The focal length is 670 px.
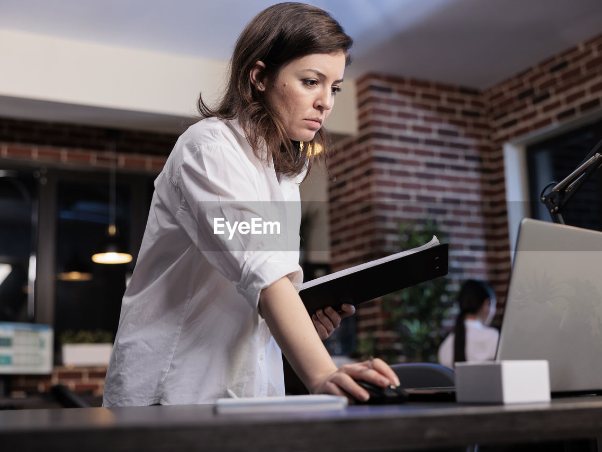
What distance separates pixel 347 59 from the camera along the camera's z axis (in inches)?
55.3

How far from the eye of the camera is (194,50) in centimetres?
501

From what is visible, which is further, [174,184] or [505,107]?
[505,107]

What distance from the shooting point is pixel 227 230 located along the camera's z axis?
1.04 m

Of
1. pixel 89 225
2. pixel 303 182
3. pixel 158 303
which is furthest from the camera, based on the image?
pixel 89 225

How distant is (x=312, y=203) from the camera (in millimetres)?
6012

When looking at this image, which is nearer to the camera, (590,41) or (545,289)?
(545,289)

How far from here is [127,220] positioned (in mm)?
6000

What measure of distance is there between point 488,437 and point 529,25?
15.3ft

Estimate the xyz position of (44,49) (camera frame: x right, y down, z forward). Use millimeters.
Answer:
(-1811, -1243, 4690)

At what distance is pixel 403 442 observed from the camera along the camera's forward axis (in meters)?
0.60

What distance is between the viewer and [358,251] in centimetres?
532

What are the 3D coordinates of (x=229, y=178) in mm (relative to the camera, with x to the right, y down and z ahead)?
(-118, -78, 1096)

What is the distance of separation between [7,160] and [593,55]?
4706 millimetres

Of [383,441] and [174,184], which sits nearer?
[383,441]

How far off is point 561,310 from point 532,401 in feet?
0.96

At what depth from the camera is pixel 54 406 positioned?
4.41 m

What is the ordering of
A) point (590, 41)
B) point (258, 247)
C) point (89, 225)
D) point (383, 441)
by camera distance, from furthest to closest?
point (89, 225) > point (590, 41) > point (258, 247) > point (383, 441)

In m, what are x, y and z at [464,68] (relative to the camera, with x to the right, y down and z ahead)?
(1.34, -1.29, 5.45)

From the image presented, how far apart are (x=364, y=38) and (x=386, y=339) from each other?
224 cm

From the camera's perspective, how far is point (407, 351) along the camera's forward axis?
4.87 metres

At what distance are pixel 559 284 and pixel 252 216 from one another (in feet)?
1.64

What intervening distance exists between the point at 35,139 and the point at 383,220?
304 centimetres
